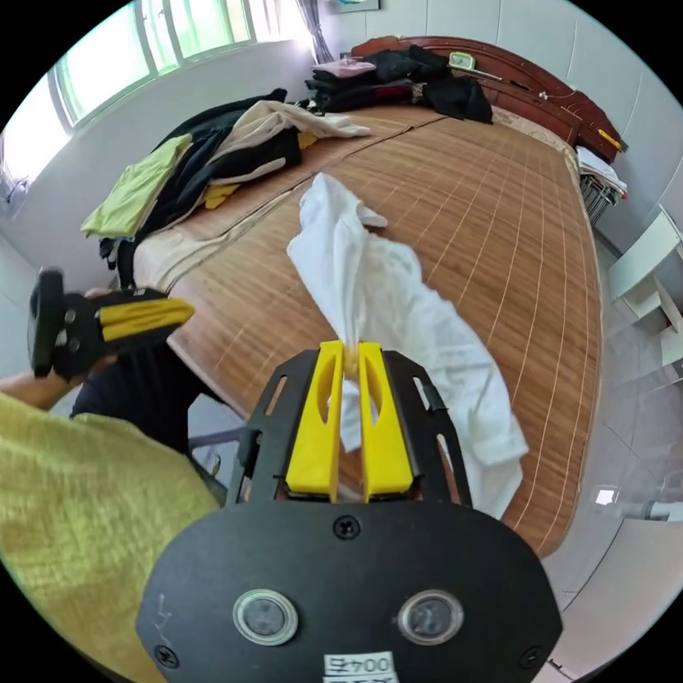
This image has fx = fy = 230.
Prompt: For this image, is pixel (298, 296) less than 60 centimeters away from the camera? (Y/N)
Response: Y

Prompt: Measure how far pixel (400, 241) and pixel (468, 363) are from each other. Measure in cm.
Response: 24.8

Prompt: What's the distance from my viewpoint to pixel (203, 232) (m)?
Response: 0.446

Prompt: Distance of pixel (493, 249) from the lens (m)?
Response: 0.363

